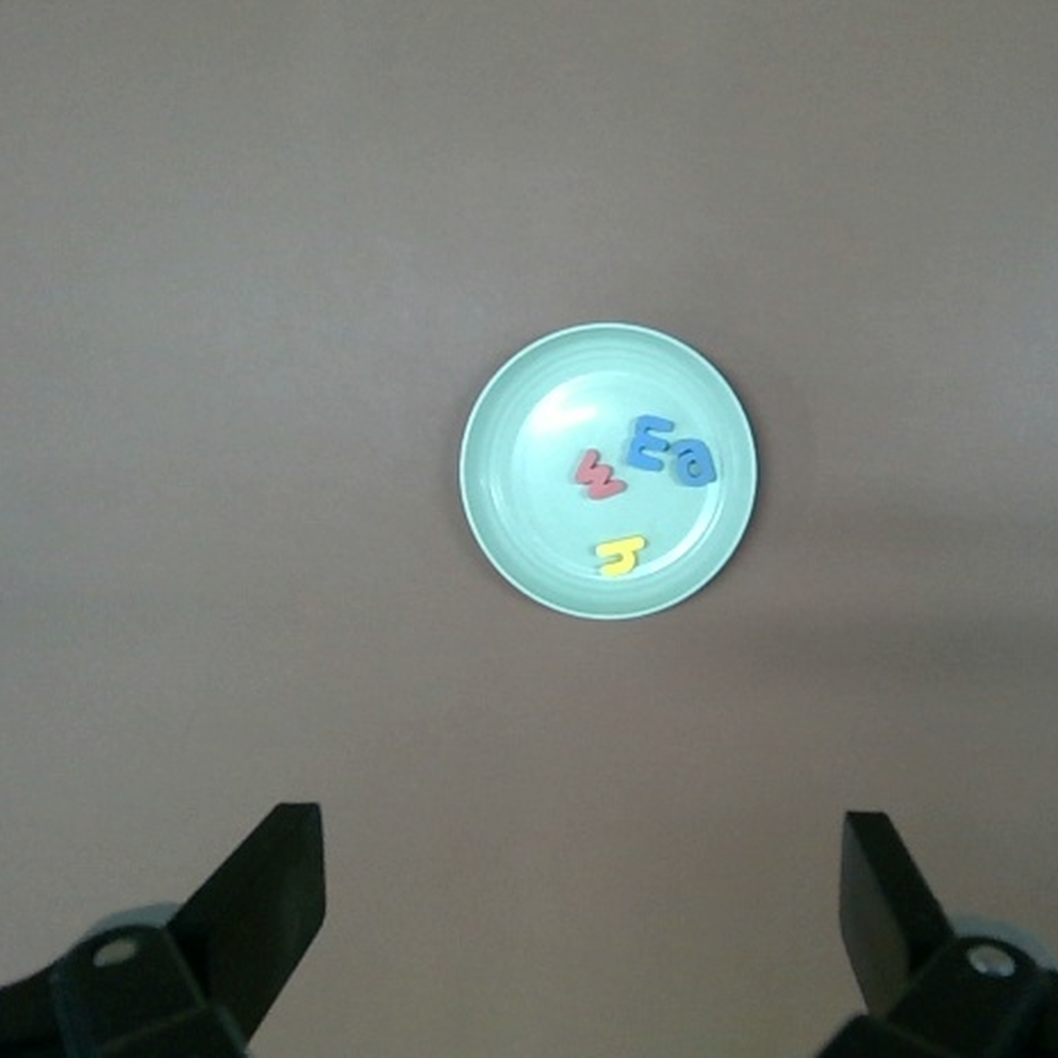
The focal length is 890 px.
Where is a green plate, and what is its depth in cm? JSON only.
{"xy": [610, 467], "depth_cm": 61.6}
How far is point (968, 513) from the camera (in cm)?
61.8
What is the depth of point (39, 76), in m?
0.60
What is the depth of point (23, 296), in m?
0.62
